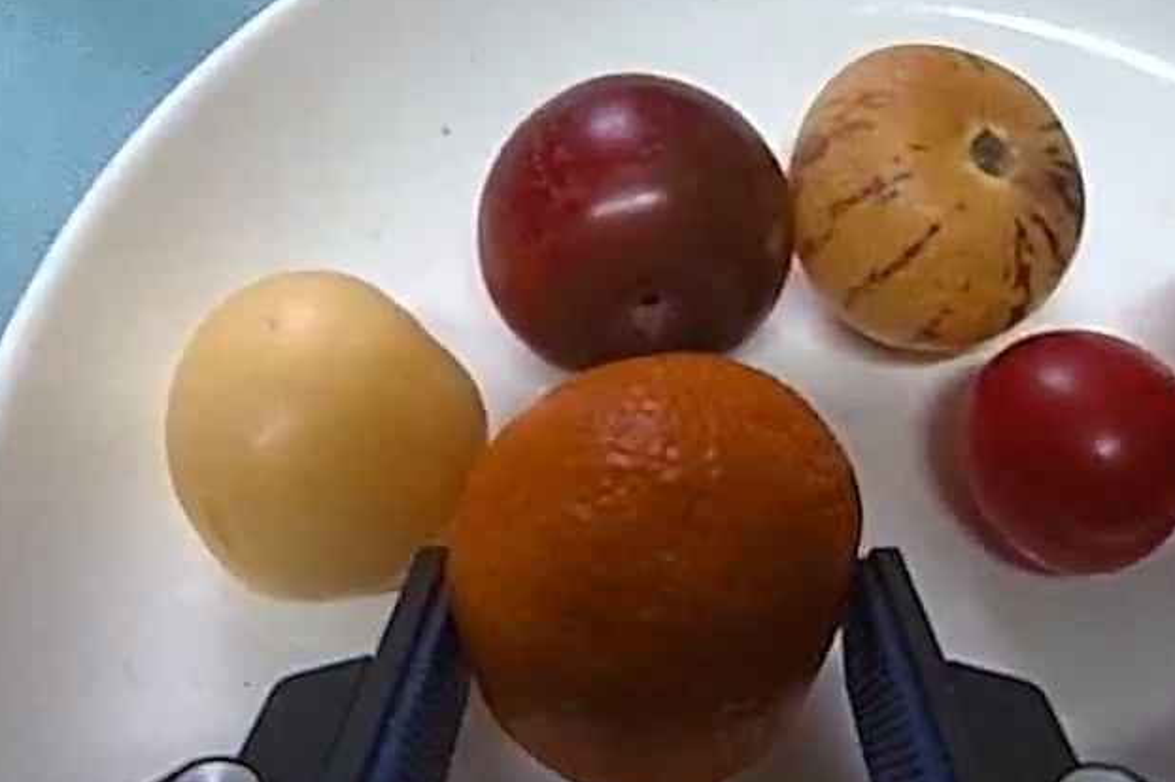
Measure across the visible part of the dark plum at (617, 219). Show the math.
True size ~ 3.9 cm
Edges: (477, 237), (792, 197)
Size in pixels = sqrt((792 - 477)**2 + (237 - 197)**2) = 318 px
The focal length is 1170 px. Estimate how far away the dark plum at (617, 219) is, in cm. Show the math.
Depth = focal length * true size / size in pixels = 1170 * 3.9 / 318 = 14.3 cm
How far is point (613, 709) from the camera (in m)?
0.099
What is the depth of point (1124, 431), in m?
0.133
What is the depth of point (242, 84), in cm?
15.1
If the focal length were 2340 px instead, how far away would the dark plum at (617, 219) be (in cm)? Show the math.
Depth = focal length * true size / size in pixels = 2340 * 3.9 / 318 = 28.7 cm
